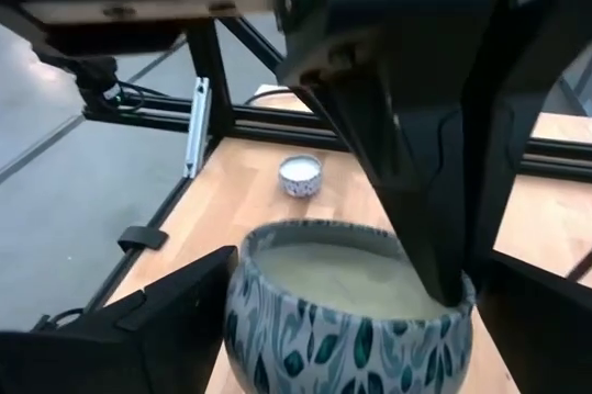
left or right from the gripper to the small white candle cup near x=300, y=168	Left.
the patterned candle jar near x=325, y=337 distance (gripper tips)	4 cm.
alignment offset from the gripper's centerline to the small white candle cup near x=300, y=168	3 cm left, 8 cm down.
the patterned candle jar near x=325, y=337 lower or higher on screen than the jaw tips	Lower.
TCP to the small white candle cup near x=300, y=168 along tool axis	38 cm.
